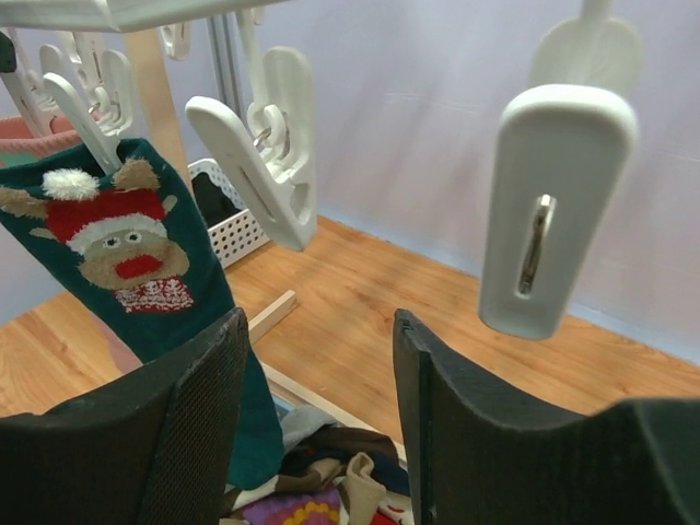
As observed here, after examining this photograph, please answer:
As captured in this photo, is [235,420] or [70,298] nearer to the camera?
[235,420]

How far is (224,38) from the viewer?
0.787m

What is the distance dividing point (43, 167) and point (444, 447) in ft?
0.616

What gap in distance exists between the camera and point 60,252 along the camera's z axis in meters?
0.209

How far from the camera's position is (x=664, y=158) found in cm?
50.7

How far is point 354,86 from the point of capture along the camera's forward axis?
0.698 meters

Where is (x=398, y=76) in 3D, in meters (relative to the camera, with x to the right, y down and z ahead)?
(0.067, -0.257, 0.647)

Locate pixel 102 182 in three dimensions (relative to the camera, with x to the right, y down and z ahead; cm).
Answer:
(-10.1, -3.3, 18.8)

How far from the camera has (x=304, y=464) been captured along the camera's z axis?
35.2 centimetres

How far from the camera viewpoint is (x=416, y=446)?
0.321ft

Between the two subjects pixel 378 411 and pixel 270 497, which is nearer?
pixel 270 497

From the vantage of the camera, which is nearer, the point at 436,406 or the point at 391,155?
the point at 436,406

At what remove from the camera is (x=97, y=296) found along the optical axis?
235 millimetres

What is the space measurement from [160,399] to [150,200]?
140 millimetres

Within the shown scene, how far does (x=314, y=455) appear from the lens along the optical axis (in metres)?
0.359

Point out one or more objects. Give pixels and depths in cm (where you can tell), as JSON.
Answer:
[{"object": "free clip", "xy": [550, 208]}, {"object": "green reindeer sock", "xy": [149, 272], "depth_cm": 22.8}]

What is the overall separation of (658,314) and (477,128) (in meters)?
0.325

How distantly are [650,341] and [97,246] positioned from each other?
2.099 ft
